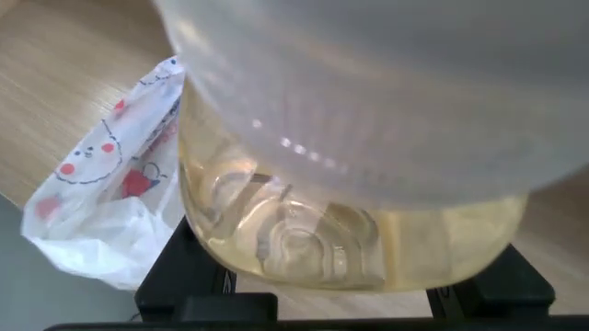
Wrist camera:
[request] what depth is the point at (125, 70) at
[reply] About 47.1 cm
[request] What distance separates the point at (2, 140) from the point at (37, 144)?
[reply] About 5.6 cm
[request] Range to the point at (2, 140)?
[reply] About 42.7 cm
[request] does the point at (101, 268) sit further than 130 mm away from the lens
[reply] Yes
